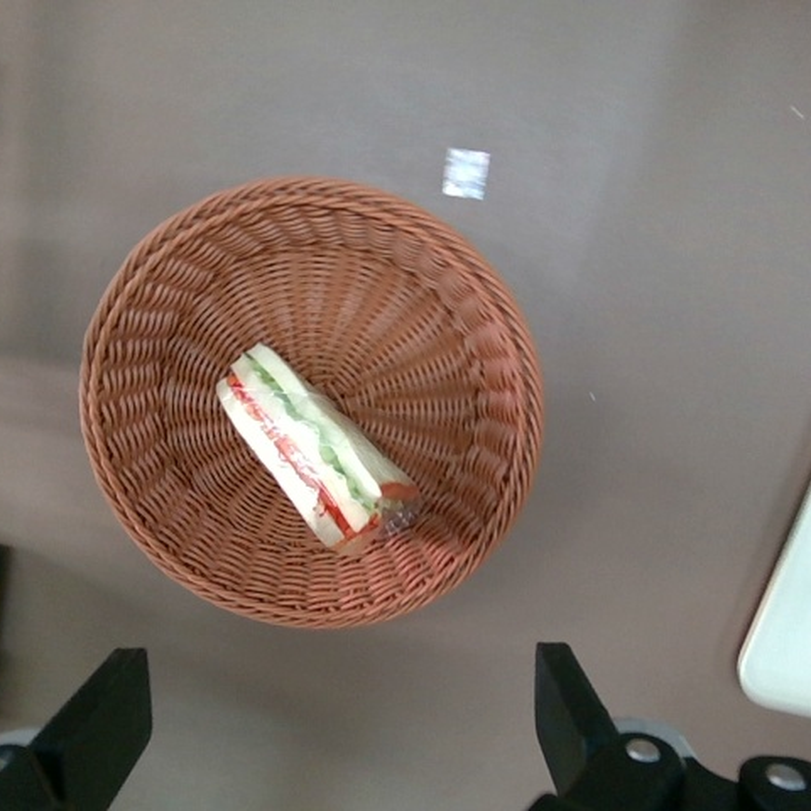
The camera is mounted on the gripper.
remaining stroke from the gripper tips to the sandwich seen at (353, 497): 19.7 centimeters
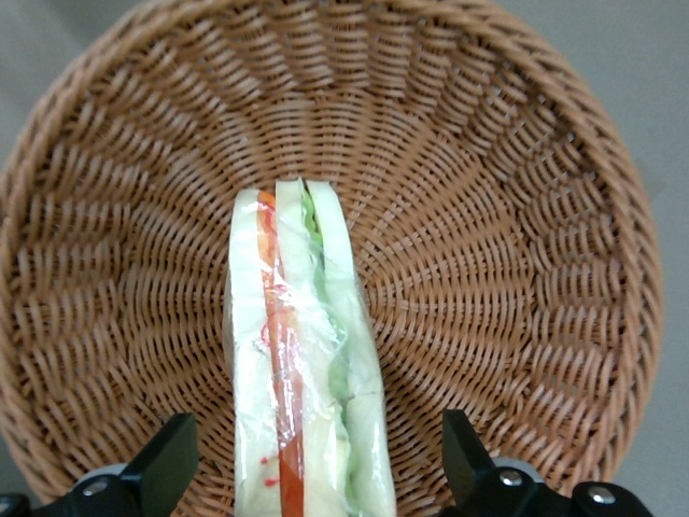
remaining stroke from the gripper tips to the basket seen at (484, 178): 7.2 centimeters
